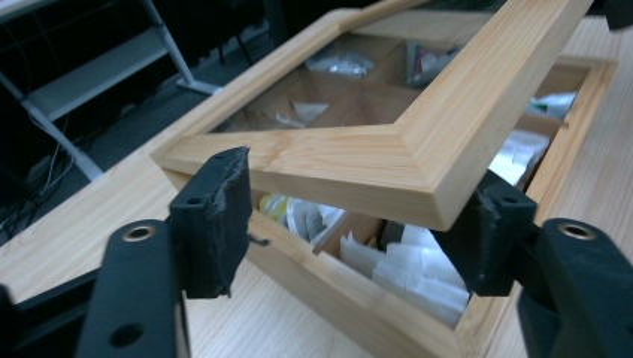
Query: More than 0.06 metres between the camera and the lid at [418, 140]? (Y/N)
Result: Y
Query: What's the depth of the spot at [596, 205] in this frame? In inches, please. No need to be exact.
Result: About 9 inches
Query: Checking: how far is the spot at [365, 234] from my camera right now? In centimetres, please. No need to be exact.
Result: About 19 centimetres
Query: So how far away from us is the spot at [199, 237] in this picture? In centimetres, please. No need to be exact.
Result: About 8 centimetres
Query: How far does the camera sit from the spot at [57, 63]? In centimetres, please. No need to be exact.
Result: About 162 centimetres
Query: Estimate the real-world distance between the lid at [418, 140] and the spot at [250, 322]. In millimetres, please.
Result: About 184 millimetres
